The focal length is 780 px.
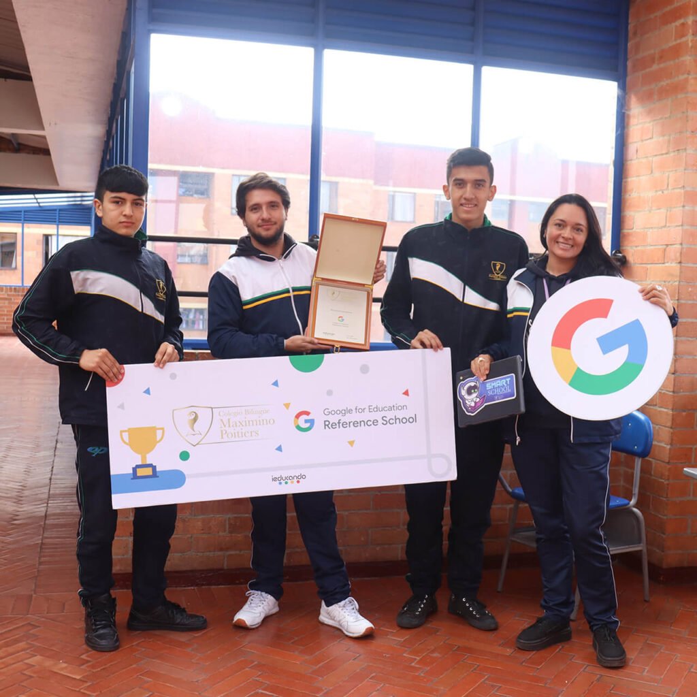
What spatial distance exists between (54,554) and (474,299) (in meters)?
2.91

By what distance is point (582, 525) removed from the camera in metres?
3.17

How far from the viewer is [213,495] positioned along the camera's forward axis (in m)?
3.25

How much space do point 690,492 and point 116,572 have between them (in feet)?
9.95

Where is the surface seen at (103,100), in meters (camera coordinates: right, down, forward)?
(-2.70, -2.73, 8.59)

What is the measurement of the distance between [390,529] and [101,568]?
160 cm

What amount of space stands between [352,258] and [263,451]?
0.89 meters

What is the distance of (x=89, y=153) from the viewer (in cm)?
1320

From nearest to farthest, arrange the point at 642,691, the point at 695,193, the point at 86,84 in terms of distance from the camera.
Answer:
the point at 642,691
the point at 695,193
the point at 86,84

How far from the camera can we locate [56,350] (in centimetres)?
304

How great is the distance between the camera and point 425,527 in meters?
3.51

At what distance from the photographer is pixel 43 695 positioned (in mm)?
2844

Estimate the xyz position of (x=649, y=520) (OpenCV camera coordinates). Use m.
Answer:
(1.65, 0.94, 4.28)

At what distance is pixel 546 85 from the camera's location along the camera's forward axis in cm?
451

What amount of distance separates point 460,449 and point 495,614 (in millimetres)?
881

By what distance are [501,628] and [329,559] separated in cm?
85

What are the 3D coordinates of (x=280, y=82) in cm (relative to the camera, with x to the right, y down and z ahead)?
(-36, -141, 415)

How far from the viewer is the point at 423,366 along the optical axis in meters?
3.37

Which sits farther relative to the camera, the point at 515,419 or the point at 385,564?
the point at 385,564

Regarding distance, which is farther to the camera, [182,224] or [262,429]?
[182,224]

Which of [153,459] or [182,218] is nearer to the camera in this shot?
[153,459]

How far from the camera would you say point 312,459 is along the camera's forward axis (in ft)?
10.8

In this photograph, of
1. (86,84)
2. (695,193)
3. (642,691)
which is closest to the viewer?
(642,691)
